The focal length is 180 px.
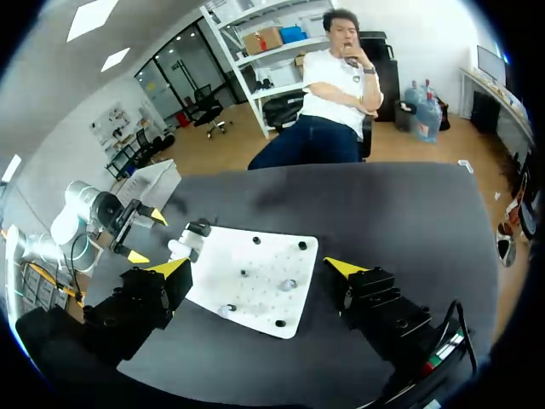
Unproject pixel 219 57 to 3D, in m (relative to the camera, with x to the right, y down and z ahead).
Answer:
(-0.867, -2.827, 2.723)

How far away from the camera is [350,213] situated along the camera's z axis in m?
0.28

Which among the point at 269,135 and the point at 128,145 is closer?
the point at 269,135

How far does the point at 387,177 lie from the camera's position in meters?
0.29

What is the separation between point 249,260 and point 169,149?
392.3cm

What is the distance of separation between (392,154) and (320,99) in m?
0.91

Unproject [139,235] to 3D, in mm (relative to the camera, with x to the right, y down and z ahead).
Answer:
(-399, 120, 477)

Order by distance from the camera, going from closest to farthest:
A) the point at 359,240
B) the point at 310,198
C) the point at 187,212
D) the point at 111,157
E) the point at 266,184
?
the point at 359,240 < the point at 310,198 < the point at 266,184 < the point at 187,212 < the point at 111,157

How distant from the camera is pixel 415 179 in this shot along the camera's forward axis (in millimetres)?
255

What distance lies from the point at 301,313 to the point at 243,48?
1980 millimetres

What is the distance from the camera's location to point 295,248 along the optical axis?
270mm

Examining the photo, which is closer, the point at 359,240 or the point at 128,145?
the point at 359,240

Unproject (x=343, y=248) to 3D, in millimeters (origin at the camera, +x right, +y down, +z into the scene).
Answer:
(122, 75, 245)

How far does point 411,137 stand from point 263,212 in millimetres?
1817

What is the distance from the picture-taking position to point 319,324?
0.19 meters

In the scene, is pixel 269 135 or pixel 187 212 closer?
pixel 187 212

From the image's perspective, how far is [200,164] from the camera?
91.13 inches

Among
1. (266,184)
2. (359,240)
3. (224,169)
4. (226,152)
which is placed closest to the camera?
(359,240)

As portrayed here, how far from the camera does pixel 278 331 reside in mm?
193

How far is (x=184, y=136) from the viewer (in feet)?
11.74

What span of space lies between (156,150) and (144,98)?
1507 mm

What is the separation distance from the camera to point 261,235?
0.31 metres

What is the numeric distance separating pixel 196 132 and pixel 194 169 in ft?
5.11
